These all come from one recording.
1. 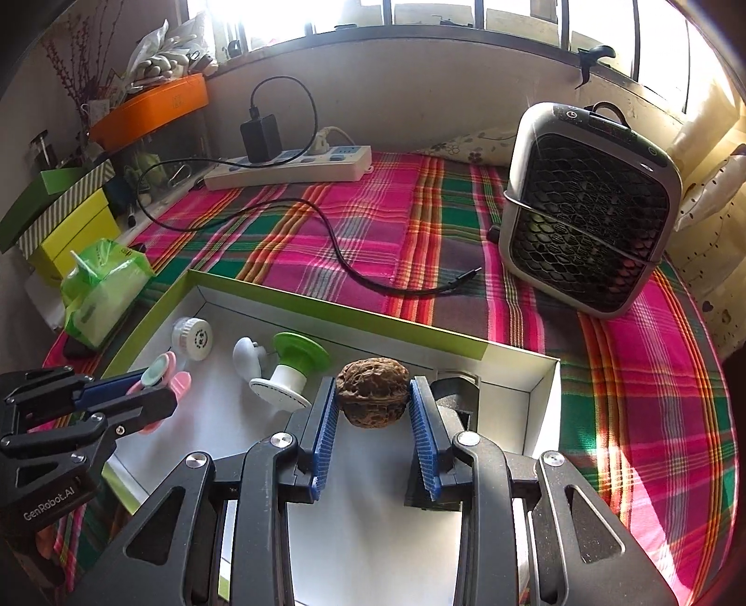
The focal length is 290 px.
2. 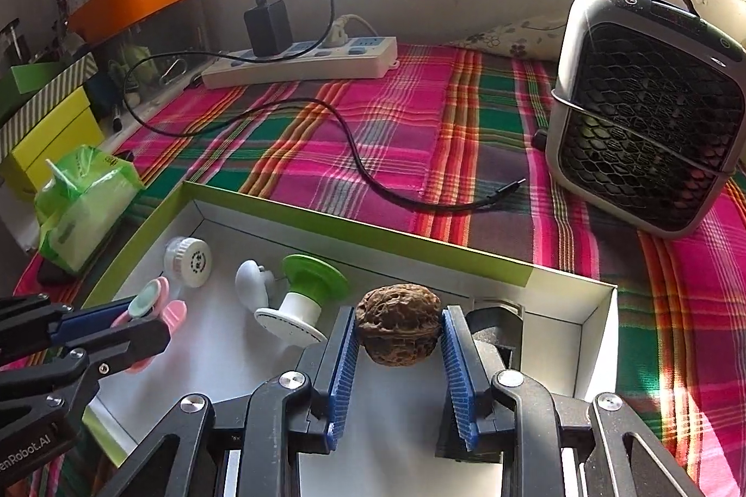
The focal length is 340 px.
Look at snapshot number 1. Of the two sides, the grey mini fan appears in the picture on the right.
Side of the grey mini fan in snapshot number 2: right.
